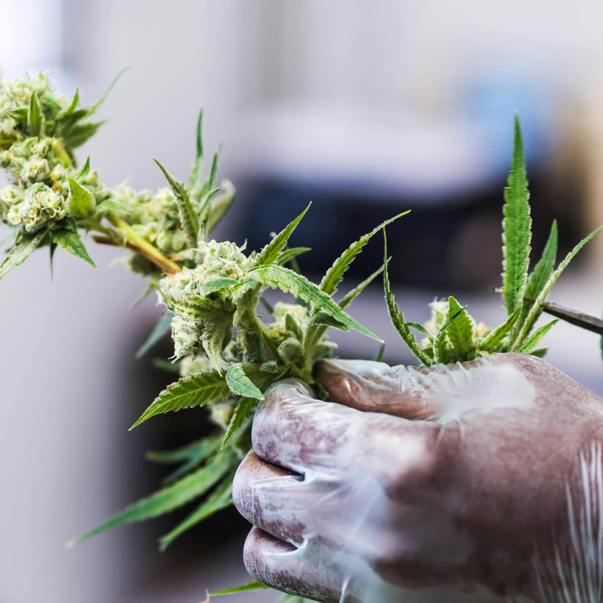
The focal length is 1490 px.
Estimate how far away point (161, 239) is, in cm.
38.6
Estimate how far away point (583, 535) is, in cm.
37.1
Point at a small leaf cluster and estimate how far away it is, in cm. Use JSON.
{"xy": [517, 289], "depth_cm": 38.8}
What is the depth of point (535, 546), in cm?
37.3
